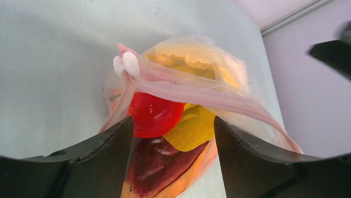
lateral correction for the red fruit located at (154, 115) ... Left
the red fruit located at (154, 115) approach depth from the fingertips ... 0.8 cm
